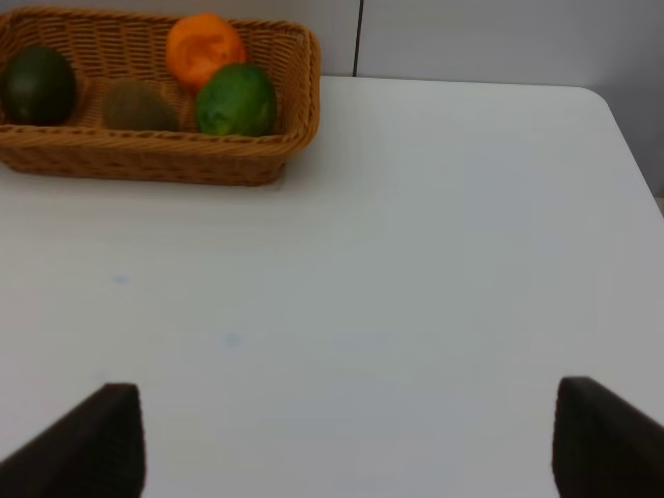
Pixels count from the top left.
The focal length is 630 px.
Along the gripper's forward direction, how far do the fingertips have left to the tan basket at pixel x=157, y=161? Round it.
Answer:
about 16 inches
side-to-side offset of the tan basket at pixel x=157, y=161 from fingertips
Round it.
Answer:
5 inches left
